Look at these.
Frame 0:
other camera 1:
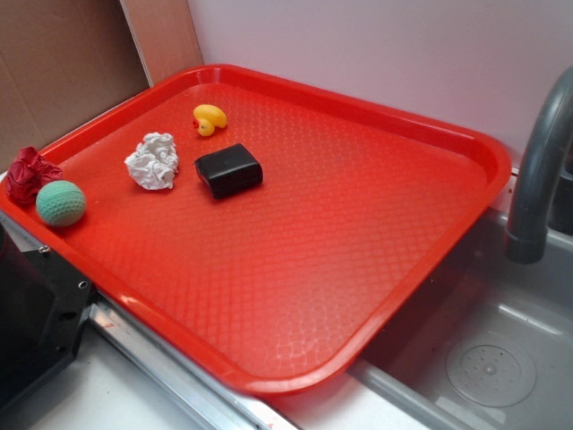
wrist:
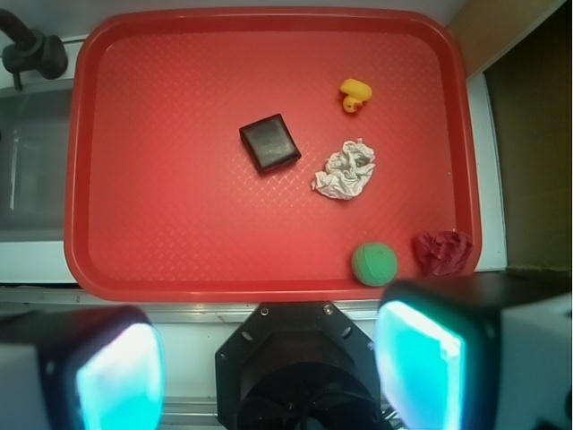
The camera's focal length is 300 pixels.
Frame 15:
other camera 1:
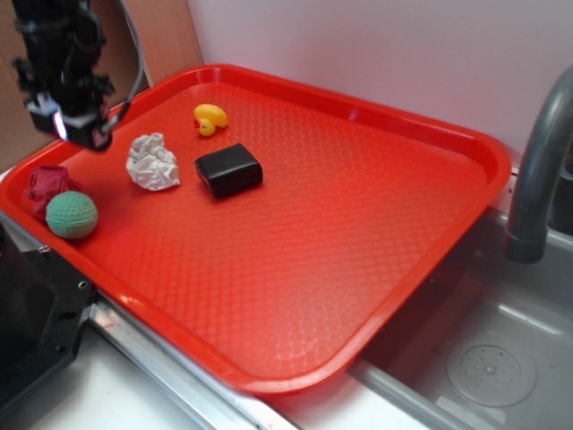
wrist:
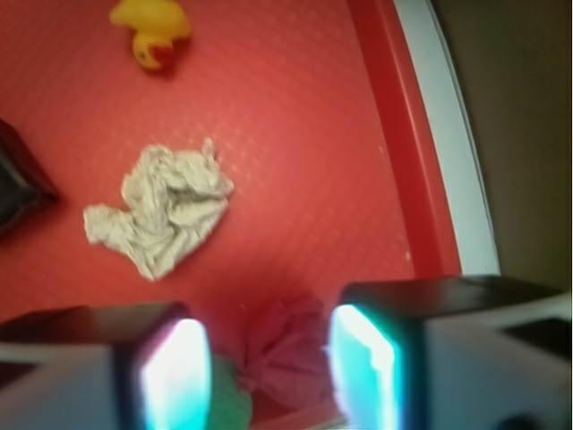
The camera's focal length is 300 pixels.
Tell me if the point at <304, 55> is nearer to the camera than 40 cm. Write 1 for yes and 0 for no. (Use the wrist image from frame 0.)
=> 1
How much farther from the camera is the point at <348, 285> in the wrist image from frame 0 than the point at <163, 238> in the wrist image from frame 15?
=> 14.8 cm
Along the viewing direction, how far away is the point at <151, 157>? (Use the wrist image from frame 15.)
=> 14.6 cm
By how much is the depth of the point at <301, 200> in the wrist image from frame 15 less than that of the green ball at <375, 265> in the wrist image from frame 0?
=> 11.8 cm
